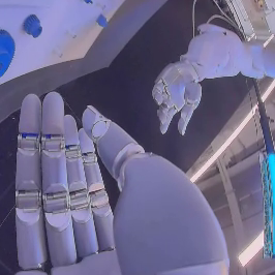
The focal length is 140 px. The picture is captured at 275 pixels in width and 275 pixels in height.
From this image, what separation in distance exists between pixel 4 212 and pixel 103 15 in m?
0.745

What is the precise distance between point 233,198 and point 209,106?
152.3cm

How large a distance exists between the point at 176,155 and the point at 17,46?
121.9 cm

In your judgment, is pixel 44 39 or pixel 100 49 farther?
pixel 100 49

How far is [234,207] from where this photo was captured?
5.967 feet

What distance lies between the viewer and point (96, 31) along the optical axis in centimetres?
33.4

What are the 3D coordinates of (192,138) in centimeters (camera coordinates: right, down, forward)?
(50.1, -0.7, 122.4)

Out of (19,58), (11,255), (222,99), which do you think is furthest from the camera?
(222,99)

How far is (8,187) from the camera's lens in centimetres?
47.6

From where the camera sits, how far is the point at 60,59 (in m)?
0.284

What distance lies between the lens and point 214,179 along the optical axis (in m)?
2.523

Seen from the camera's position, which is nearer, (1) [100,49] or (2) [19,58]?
(2) [19,58]

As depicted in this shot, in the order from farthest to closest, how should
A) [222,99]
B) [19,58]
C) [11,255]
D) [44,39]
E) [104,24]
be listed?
[222,99], [11,255], [104,24], [44,39], [19,58]

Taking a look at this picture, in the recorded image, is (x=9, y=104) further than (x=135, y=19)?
No

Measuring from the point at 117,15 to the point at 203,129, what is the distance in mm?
1117

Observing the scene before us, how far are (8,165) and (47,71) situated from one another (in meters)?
0.545

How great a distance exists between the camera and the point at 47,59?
0.237m

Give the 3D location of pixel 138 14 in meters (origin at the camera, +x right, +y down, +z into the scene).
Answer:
(0.010, -0.376, 0.465)

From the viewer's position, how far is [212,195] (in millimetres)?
2401

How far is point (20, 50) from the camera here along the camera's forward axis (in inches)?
5.84

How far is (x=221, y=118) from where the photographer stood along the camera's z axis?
127.3 centimetres

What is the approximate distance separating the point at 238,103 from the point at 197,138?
24.71 inches

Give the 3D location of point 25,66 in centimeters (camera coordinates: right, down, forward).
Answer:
(-18.7, -10.7, 18.4)
